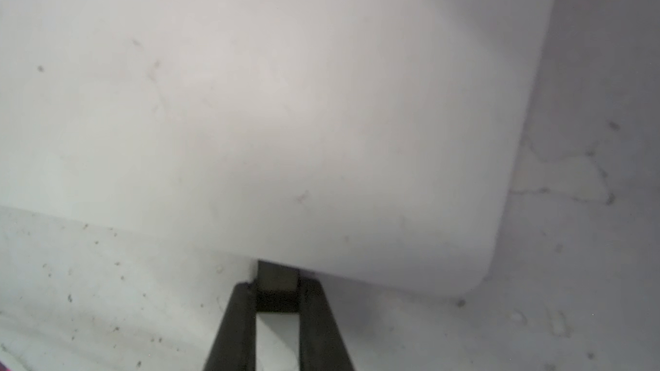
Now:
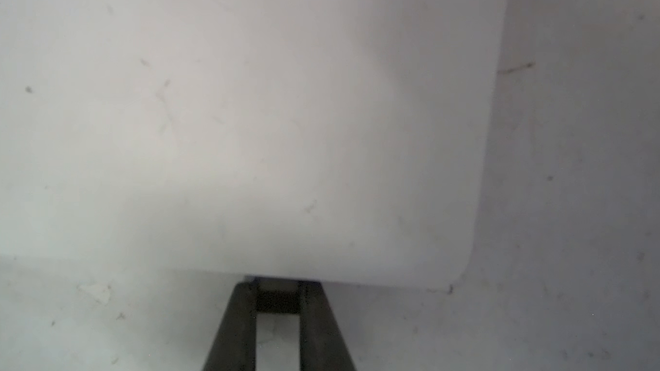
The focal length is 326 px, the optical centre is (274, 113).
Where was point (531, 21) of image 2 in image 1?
out of view
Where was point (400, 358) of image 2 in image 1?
[538, 280]
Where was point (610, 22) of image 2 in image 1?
out of view
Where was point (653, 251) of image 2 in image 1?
out of view
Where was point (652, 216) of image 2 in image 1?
out of view
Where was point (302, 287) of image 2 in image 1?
on the gripper
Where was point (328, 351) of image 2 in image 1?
on the gripper
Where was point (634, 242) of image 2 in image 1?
out of view
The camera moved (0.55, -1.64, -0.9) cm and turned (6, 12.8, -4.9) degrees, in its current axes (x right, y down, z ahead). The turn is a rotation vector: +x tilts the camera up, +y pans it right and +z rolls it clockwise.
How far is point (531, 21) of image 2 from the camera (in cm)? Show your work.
In image 1: out of view, so can't triangulate
Depth ≈ 9.1 cm
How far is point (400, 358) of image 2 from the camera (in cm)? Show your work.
In image 1: (538, 280)
Lens distortion: small, but non-square pixels can throw off triangulation
Depth ≈ 10.3 cm
